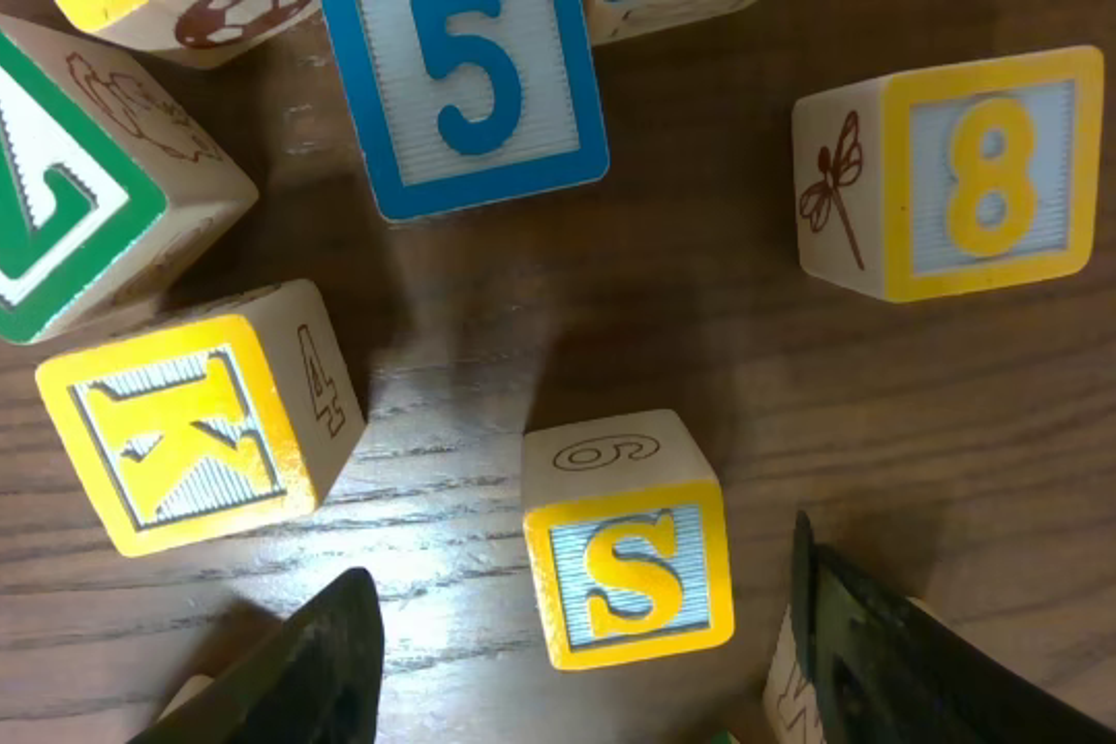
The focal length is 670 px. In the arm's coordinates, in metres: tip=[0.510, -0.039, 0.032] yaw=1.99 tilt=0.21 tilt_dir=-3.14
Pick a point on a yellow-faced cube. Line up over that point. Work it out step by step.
Yellow-faced cube: at (623, 488)
Where the gripper would land: (566, 583)
Error right in the image ≈ 0.008 m
Error up in the image ≈ 0.015 m
Image right, in the arm's axes = (cos(yaw), sin(yaw)) = (cos(1.99), sin(1.99)) = (-0.407, 0.913)
Image up, in the arm's axes = (-sin(yaw), cos(yaw)) = (-0.913, -0.407)
Move = error right * image right + error up * image up = 0.008 * (-0.407, 0.913) + 0.015 * (-0.913, -0.407) = (-0.017, 0.001) m
Goal = tip + move = (0.510, -0.039) + (-0.017, 0.001) = (0.493, -0.038) m
Length of the move = sqrt((-0.017)^2 + 0.001^2) = 0.017 m
Lined up to begin with (within 0.02 m)? 0.017 < 0.02, so yes
